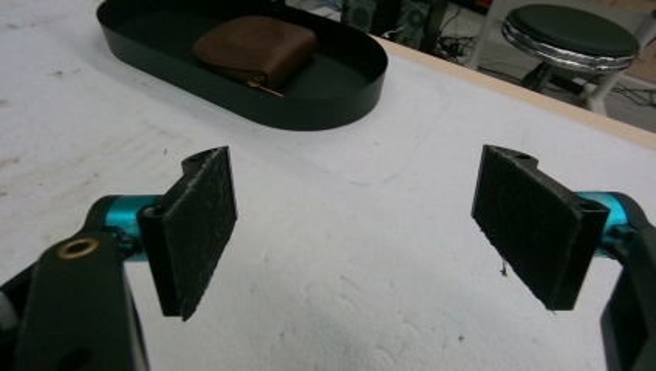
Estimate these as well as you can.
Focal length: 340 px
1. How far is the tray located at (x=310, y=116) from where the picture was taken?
about 25.6 centimetres
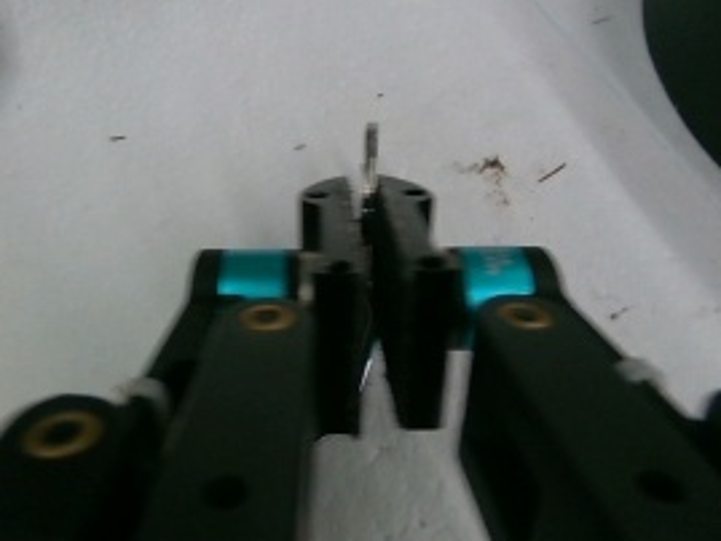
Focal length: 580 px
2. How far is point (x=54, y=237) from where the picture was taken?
about 12.1 centimetres
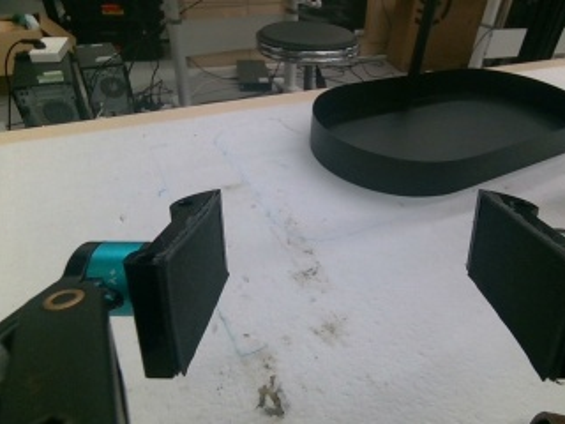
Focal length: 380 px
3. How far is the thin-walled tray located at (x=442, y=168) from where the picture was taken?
about 26.4 centimetres
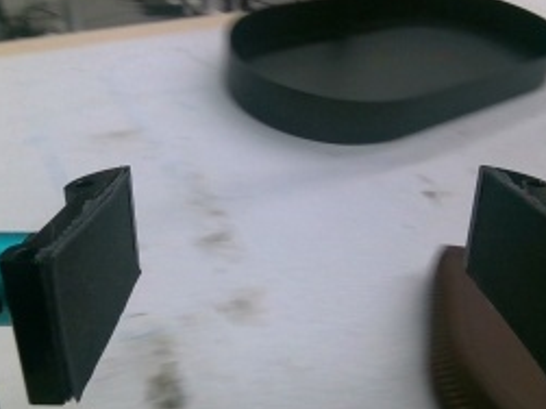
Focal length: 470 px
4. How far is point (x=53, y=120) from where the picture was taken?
about 27.8 centimetres
